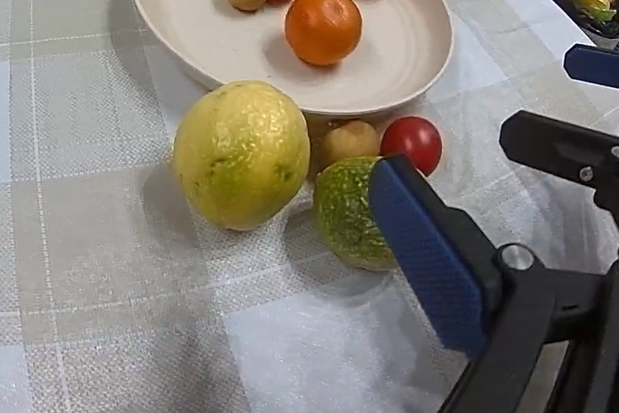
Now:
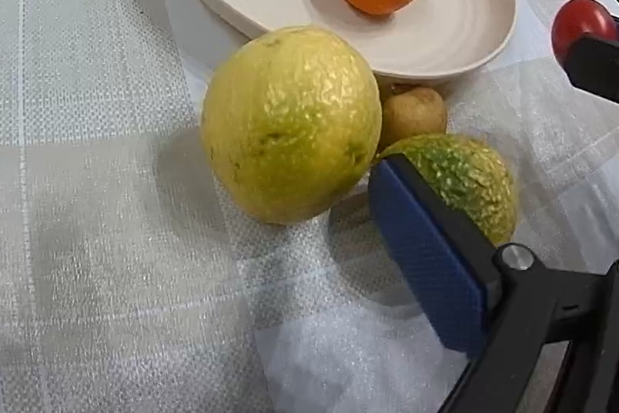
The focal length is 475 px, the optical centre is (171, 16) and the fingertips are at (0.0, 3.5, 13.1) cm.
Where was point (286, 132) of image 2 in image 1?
[228, 157]
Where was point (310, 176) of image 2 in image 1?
[249, 189]
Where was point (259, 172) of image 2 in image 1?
[211, 188]
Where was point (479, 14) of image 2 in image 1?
[421, 55]
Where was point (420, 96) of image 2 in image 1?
[352, 129]
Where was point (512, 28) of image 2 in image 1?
[444, 67]
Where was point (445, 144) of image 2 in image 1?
[367, 162]
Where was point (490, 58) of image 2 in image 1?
[419, 93]
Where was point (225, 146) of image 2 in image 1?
[187, 170]
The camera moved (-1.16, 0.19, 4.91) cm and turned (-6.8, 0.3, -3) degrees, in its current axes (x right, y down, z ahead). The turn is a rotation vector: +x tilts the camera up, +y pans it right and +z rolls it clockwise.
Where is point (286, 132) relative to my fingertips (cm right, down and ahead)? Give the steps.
In image 1: (228, 157)
Lens distortion: small
Without the rotation = (228, 157) rotated by (6.8, -0.3, 3) degrees = (218, 100)
Disparity in x = 218 - 286 = -68 px
Pixels from centre = 218 - 171 = 47 px
Depth = (focal length * move right - pixels from centre * move ahead) / disparity = (475 * (-1.16) - 47 * 4.91) / (-68) = (-551 - 230.77) / (-68) = -781.77 / (-68) = 11.5 cm
Right of the camera = (x - centre x) * depth / focal length = (286 - 171) * 11.5 / 475 = 2.8 cm
Down from the camera = (y - centre y) * depth / focal length = (132 - 16) * 11.5 / 475 = 2.8 cm
Offset = (right, down, depth) - fingertips = (2.8, 2.8, 11.5) - (0.0, 3.5, 13.1) = (2.8, -0.7, -1.6) cm
Would closing now pinch that exact spot? maybe
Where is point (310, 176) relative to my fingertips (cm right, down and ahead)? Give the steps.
In image 1: (249, 189)
Lens distortion: noticeable, but triangulation still works here
Without the rotation = (249, 189) rotated by (6.8, -0.3, 3) degrees = (236, 131)
Disparity in x = 236 - 310 = -74 px
Pixels from centre = 236 - 171 = 65 px
Depth = (focal length * move right - pixels from centre * move ahead) / disparity = (475 * (-1.16) - 65 * 4.91) / (-74) = (-551 - 319.15) / (-74) = -870.15 / (-74) = 11.8 cm
Right of the camera ≈ 3.7 cm
Down from the camera ≈ 4.3 cm
Offset = (right, down, depth) - fingertips = (3.7, 4.3, 11.8) - (0.0, 3.5, 13.1) = (3.7, 0.8, -1.3) cm
Would closing now pinch that exact spot? maybe
